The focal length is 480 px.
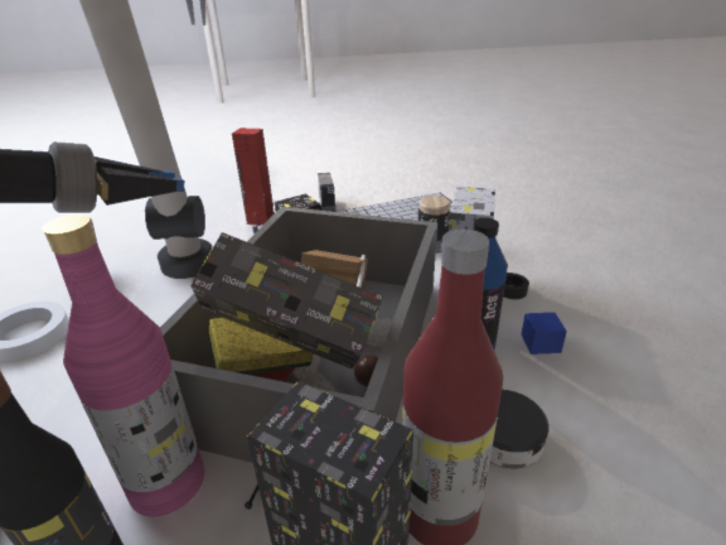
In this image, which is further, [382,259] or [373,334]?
[382,259]

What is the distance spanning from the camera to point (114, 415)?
1.304ft

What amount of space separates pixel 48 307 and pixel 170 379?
17.20 inches

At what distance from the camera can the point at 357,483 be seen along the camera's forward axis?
31.2cm

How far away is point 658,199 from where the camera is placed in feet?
3.47

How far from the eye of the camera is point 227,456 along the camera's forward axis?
529 millimetres

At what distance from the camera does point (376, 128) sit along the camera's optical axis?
1.60 m

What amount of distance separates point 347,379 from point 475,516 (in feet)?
0.78

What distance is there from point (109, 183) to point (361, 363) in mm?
341

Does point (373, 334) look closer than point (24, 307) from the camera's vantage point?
Yes

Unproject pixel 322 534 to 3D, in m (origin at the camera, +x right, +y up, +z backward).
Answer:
(-0.031, -0.196, -0.362)

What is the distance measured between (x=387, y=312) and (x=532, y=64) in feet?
7.73

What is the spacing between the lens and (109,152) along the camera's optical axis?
1.45 meters

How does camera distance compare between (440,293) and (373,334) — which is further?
(373,334)

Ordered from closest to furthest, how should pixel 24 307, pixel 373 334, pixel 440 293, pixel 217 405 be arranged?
1. pixel 440 293
2. pixel 217 405
3. pixel 373 334
4. pixel 24 307

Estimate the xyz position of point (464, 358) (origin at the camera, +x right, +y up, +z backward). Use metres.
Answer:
(0.071, -0.060, -0.333)

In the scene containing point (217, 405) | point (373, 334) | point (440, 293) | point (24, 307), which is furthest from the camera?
point (24, 307)

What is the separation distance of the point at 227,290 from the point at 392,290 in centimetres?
35.7

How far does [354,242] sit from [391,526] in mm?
481

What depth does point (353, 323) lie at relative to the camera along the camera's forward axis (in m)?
0.48

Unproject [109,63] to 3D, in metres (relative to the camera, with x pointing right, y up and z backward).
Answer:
(-0.333, 0.273, -0.622)

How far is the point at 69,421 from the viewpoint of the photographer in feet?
1.89

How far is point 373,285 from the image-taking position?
797 mm
